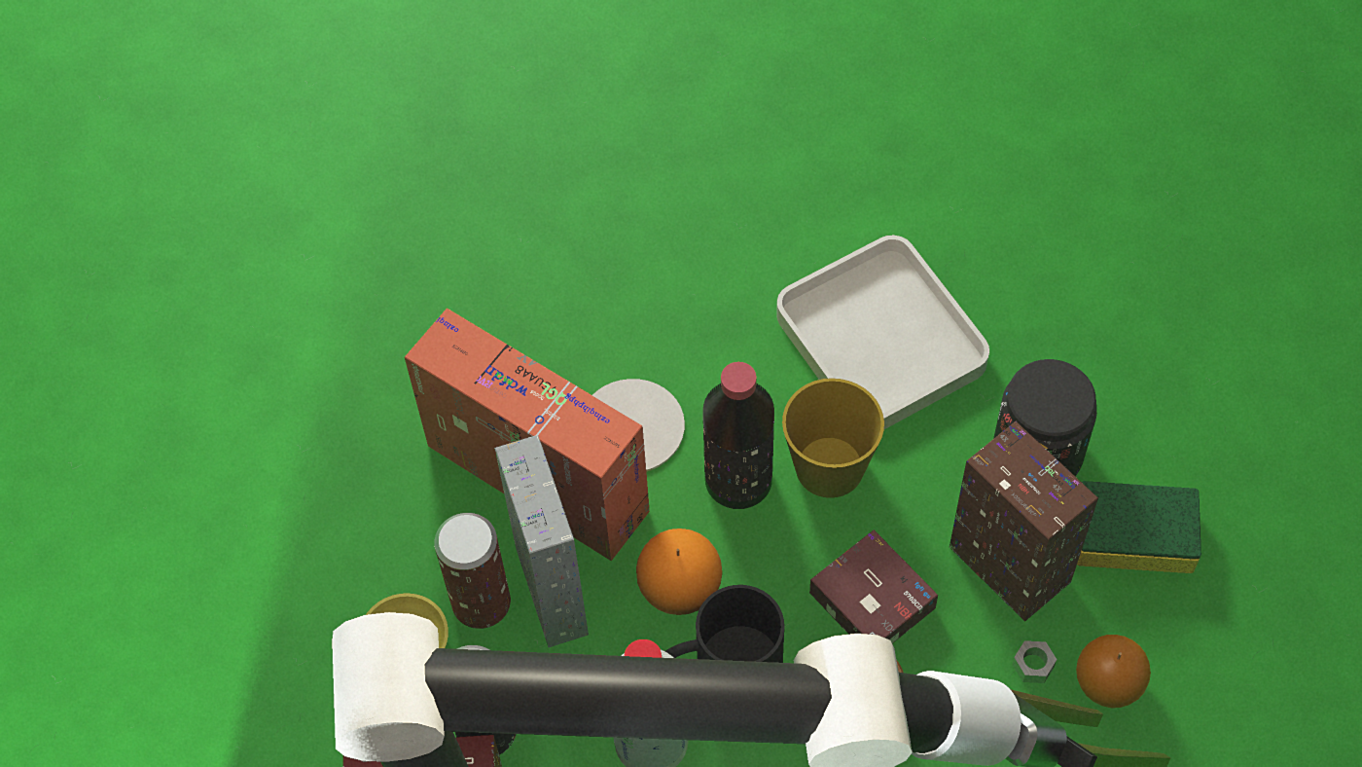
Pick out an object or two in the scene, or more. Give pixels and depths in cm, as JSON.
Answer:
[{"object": "bottle", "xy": [738, 439], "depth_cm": 185.6}, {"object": "tray", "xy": [884, 327], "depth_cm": 206.1}]

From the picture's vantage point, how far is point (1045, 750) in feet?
4.820

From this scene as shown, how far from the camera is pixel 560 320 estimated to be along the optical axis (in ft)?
6.813

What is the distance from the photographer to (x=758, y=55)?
223.0 centimetres

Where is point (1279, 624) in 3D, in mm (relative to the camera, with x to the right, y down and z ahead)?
(531, 213, 1903)

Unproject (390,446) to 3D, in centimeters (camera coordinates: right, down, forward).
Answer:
(-27.2, 5.9, 201.3)

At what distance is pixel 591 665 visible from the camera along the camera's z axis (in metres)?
1.355

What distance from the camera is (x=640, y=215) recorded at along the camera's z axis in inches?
84.06

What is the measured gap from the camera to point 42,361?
6.783ft

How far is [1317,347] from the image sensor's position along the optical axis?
204.2cm

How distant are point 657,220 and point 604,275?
8.2 centimetres

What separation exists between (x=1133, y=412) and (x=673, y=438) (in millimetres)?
432

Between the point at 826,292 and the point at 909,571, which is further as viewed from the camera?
the point at 826,292

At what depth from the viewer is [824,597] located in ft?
6.234

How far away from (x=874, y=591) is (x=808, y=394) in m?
0.188

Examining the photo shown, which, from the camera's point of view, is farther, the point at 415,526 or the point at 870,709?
the point at 415,526

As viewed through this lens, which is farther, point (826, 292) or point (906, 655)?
point (826, 292)

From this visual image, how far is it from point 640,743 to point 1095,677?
1.290 feet
